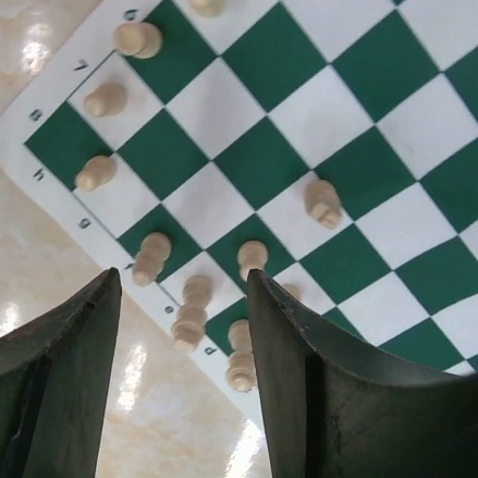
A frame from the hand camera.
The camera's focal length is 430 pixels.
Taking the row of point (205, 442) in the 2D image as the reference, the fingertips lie above it.
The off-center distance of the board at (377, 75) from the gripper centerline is 9.1 cm right.
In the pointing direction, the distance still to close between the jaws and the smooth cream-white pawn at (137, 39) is 9.6 cm.
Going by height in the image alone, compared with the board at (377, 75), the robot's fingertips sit lower.
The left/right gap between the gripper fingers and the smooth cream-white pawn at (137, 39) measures 2.0 cm left.
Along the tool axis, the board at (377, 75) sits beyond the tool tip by 10.1 cm.
